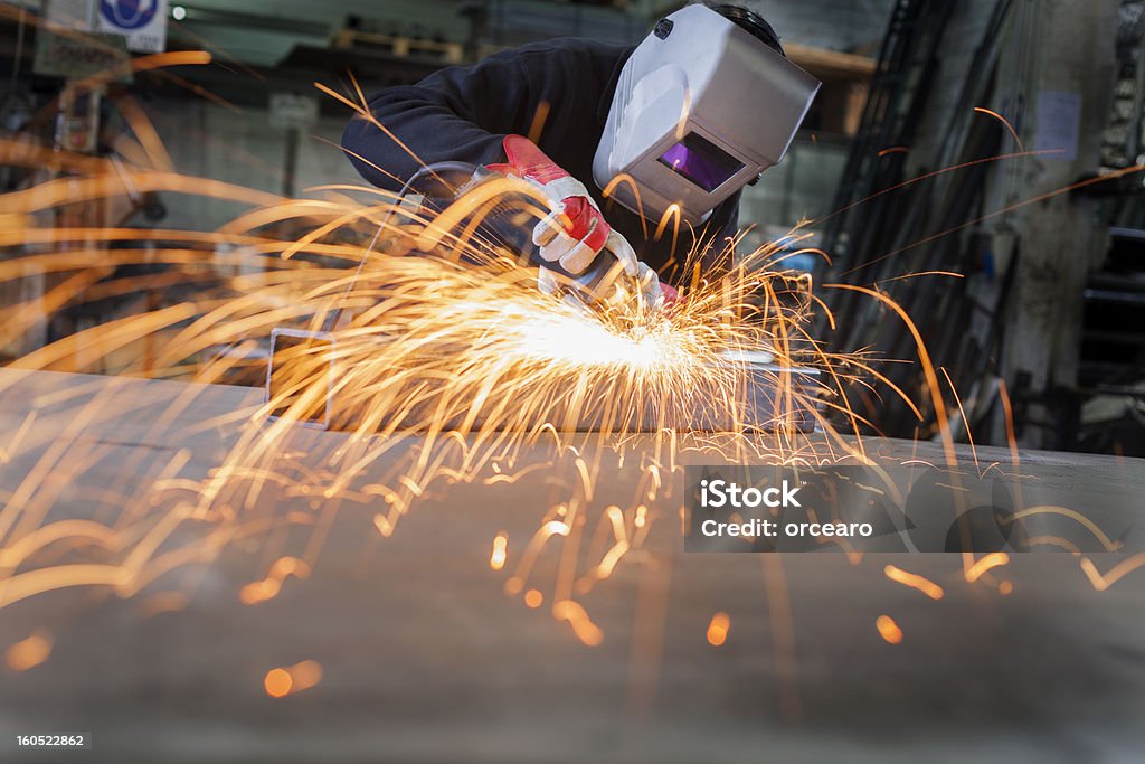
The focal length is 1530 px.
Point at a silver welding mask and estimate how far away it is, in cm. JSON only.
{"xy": [698, 116], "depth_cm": 181.0}
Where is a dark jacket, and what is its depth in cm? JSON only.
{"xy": [514, 106], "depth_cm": 213.5}
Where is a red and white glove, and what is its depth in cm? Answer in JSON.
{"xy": [573, 220], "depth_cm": 173.4}
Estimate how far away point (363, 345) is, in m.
1.769
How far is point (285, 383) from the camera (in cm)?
181.7
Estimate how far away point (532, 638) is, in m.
1.198
